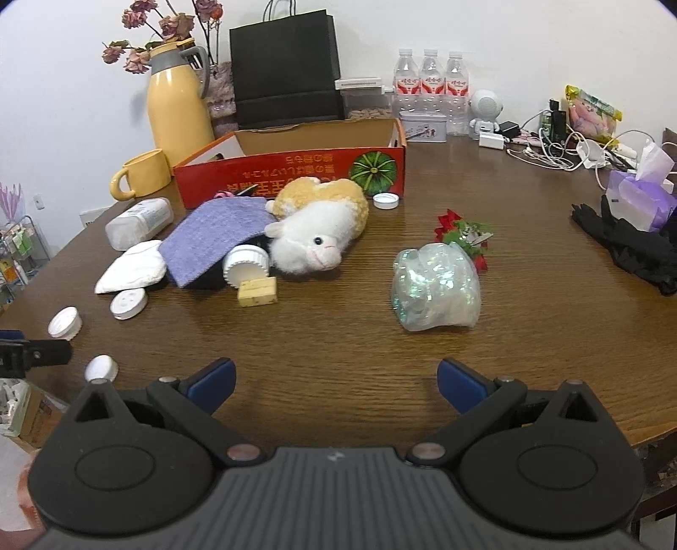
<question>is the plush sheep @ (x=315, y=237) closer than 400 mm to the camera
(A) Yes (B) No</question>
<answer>(A)</answer>
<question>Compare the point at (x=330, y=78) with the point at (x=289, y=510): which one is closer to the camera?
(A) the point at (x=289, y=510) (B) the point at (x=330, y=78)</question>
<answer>(A)</answer>
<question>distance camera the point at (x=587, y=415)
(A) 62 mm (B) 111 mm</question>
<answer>(A)</answer>
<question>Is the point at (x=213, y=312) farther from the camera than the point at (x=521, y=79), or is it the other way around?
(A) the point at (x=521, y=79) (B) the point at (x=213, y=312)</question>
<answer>(A)</answer>
